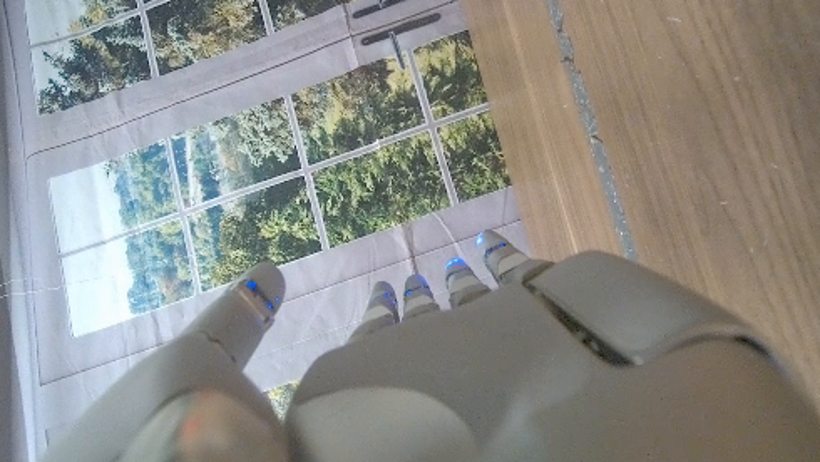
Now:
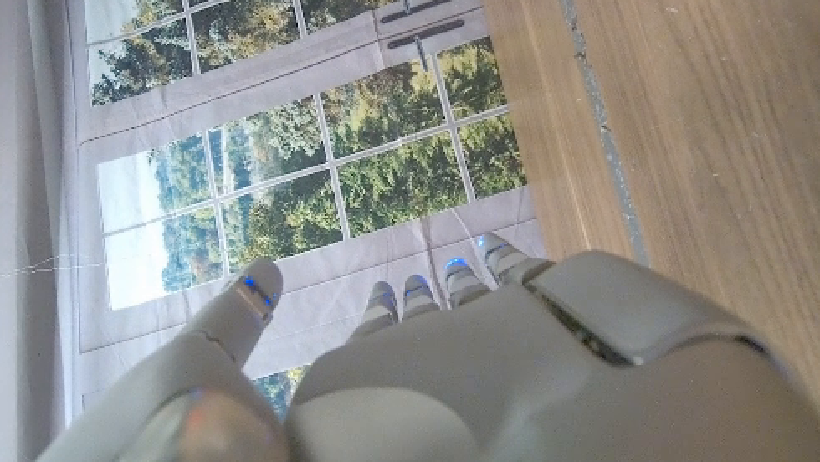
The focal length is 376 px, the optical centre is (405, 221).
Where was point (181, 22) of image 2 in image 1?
[135, 20]
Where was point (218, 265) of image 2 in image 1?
[188, 283]
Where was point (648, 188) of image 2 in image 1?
[644, 206]
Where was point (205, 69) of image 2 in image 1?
[164, 71]
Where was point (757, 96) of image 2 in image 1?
[777, 123]
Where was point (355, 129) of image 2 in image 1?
[330, 132]
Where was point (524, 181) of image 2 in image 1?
[508, 182]
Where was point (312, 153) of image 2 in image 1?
[284, 159]
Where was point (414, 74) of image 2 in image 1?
[390, 72]
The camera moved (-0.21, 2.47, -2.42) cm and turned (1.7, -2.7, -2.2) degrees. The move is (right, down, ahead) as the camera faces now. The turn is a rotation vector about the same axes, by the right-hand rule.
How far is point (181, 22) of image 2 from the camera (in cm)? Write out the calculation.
In image 1: (135, 20)
Lens distortion: small, but non-square pixels can throw off triangulation
Depth by eye ≈ 67.0 cm
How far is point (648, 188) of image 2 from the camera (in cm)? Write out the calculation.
In image 1: (644, 206)
Lens distortion: small
Without the rotation = (644, 206) rotated by (-1.7, 2.7, 2.2) degrees = (670, 227)
Disparity in y = 227 − 188 = 39 px
Pixels from centre = 227 − 221 = 6 px
Depth = (focal length × move down − pixels from centre × move ahead) ÷ disparity = (376 × 2.47 − 6 × (-2.42)) ÷ 39 = (928.72 − (-14.52)) ÷ 39 = 943.24 ÷ 39 = 24.2 cm
